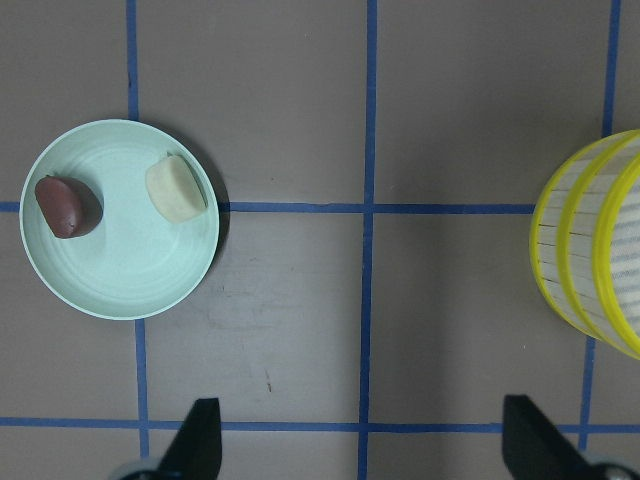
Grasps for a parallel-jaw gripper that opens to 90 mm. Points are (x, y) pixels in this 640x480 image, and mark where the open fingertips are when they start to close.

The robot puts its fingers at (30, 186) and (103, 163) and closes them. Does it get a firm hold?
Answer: No

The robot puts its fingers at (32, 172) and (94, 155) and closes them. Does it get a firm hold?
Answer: No

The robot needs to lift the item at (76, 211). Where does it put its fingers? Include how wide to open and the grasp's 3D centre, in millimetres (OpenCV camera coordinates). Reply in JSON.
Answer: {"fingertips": [[49, 169], [105, 234]], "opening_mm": 86, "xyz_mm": [-254, -38, 474]}

